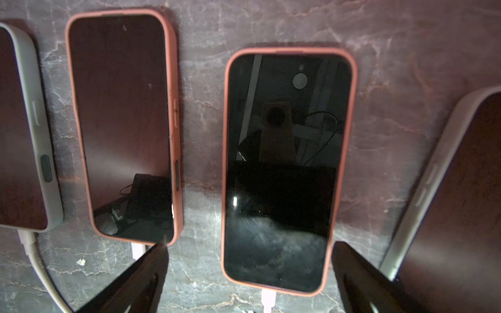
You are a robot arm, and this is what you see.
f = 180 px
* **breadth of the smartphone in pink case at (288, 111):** 7.7 centimeters.
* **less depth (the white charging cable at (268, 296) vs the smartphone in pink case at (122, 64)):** The smartphone in pink case.
